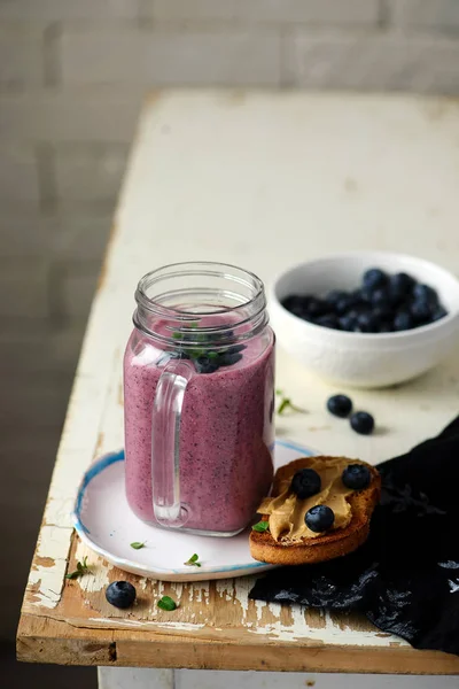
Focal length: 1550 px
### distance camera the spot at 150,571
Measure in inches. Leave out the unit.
31.0

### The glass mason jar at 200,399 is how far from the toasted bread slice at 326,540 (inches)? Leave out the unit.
3.8

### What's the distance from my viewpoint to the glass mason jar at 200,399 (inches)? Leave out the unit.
30.9

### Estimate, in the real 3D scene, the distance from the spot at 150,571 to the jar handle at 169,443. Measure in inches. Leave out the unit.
2.6

